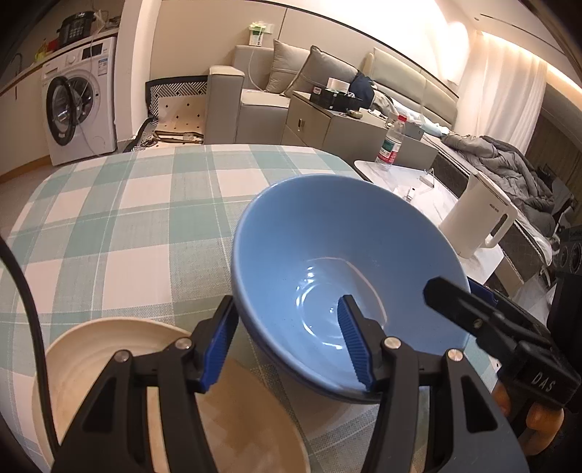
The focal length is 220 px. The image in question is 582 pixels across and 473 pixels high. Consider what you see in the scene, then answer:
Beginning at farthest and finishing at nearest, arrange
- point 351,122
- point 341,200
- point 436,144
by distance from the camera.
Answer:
1. point 436,144
2. point 351,122
3. point 341,200

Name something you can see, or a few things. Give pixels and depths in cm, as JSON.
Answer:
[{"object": "checked tablecloth", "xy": [138, 233], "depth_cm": 22.0}, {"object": "cream plate", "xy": [236, 418], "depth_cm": 11.7}]

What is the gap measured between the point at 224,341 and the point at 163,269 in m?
0.147

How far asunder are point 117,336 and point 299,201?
173 mm

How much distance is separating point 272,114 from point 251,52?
29.83 inches

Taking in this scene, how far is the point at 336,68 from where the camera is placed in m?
1.178

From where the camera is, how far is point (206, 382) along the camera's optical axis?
0.210ft

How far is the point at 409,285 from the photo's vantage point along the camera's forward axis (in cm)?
17.4

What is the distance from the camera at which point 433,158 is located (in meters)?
0.983

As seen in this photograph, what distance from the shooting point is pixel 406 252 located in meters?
0.182

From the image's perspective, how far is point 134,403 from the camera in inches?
1.78

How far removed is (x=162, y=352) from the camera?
69 millimetres

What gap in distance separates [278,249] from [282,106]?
4.193ft

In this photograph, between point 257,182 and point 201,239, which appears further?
point 257,182

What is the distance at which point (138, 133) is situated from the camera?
1.193m

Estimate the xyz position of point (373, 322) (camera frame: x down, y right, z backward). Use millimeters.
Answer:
(37, 38, -92)

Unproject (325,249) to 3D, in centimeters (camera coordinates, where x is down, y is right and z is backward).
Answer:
(0.7, 3.2, -19.6)

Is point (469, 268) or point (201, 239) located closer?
point (201, 239)
